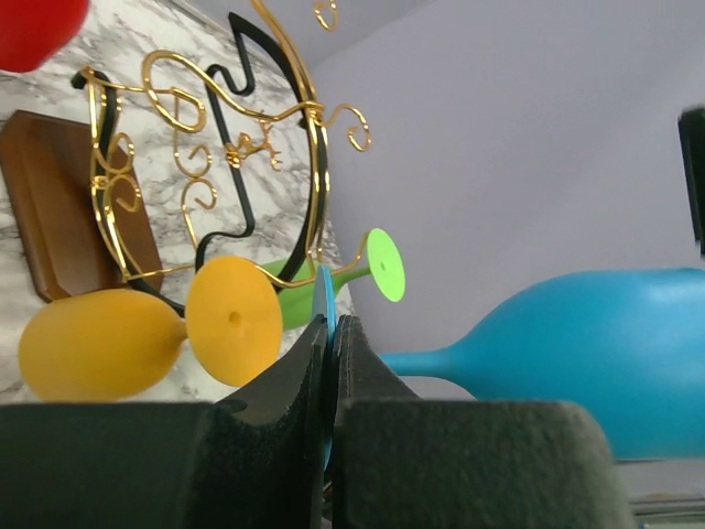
Along the viewing direction, how far away is the bowl at pixel (x=595, y=352) (inches)? Answer: Approx. 6.0 in.
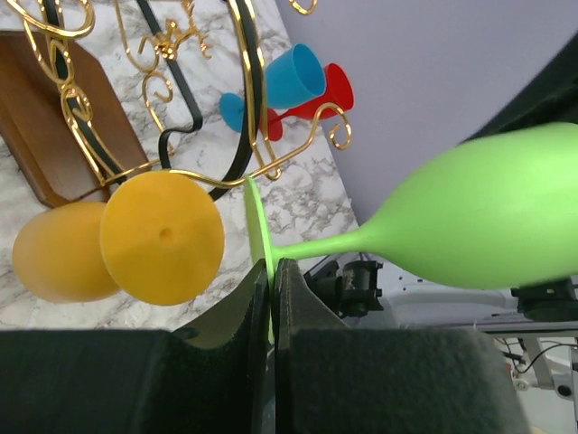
Along the viewing direction, how far away is the bowl at pixel (x=488, y=218) (inches)? Answer: Approx. 5.8 in.
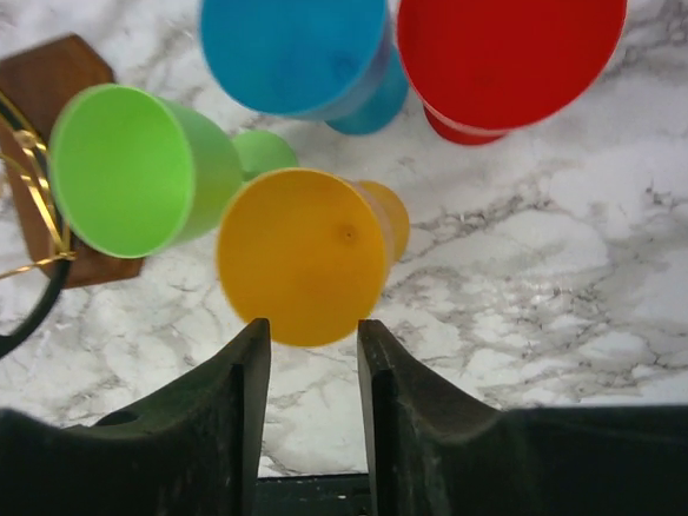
Along the viewing direction, how far away is the spot at (x=212, y=362) (inches)? Answer: Approx. 4.1 in.
